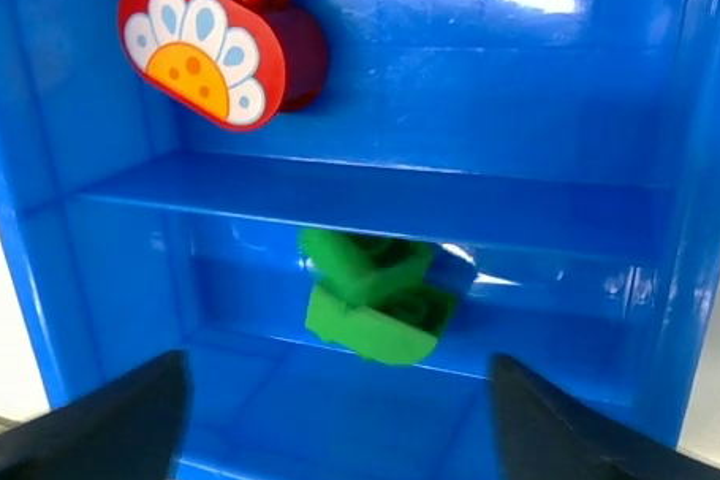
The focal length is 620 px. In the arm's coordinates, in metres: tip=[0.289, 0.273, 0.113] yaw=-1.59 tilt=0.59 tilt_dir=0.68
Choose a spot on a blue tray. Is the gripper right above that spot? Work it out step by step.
Blue tray: at (538, 106)
Going straight down, the gripper lands at: (438, 252)
Gap right in the image: about 0.027 m
Gap up in the image: about 0.050 m
Image right, in the arm's axes = (cos(yaw), sin(yaw)) = (cos(-1.59), sin(-1.59)) = (-0.019, -1.000)
Image up, in the arm's axes = (-sin(yaw), cos(yaw)) = (1.000, -0.019)
Move = gap right * image right + gap up * image up = 0.027 * (-0.019, -1.000) + 0.050 * (1.000, -0.019) = (0.049, -0.028) m
Target = tip + move = (0.289, 0.273) + (0.049, -0.028) = (0.338, 0.245) m
Length of the move = sqrt(0.049^2 + (-0.028)^2) = 0.056 m
Lined up (within 0.02 m)? 0.056 >= 0.02, so no
